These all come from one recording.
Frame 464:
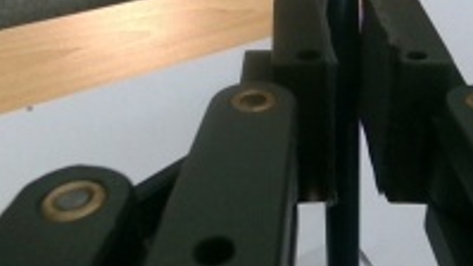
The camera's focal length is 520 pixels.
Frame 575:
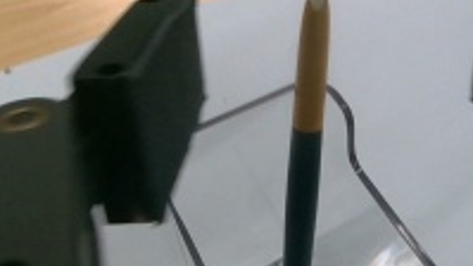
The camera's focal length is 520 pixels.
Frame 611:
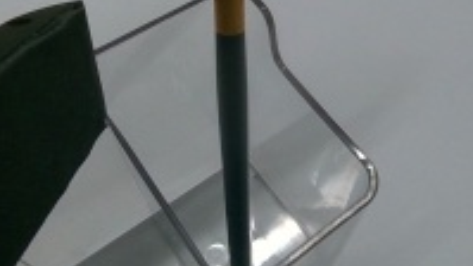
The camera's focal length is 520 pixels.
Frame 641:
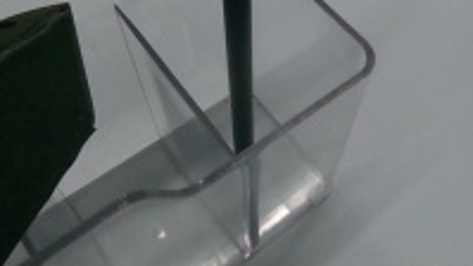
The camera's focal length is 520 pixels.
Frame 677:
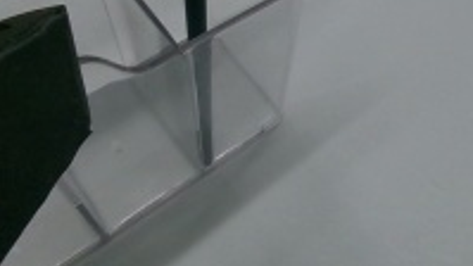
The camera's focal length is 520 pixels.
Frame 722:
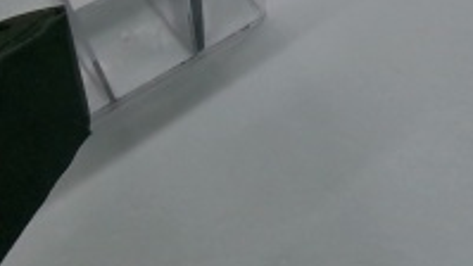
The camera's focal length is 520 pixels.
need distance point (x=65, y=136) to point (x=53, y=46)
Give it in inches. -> 0.6
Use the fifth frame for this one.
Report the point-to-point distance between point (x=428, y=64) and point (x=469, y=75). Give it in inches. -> 0.8
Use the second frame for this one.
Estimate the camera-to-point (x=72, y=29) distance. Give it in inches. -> 12.4
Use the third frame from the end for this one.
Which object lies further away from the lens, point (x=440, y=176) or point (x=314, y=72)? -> point (x=440, y=176)
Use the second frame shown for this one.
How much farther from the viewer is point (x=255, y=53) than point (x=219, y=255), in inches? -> 2.7
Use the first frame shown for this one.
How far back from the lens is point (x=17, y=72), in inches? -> 14.2
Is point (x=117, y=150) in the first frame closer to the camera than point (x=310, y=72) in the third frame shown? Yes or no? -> No.
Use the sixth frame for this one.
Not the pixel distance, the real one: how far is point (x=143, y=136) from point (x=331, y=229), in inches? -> 3.4
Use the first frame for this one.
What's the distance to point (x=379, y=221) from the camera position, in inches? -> 10.8
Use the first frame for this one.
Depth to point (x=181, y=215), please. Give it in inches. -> 2.4
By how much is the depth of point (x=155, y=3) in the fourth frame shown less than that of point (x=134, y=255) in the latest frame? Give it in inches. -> 2.1
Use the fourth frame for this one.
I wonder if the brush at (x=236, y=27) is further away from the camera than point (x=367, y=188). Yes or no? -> No.
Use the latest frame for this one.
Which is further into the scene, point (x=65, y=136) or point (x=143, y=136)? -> point (x=143, y=136)
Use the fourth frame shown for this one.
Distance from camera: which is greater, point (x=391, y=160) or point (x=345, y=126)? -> point (x=391, y=160)
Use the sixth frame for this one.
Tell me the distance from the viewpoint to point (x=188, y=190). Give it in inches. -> 8.5
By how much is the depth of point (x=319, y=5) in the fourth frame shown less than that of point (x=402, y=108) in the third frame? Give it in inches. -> 3.7
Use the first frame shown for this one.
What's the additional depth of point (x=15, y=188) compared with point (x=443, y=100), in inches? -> 8.0
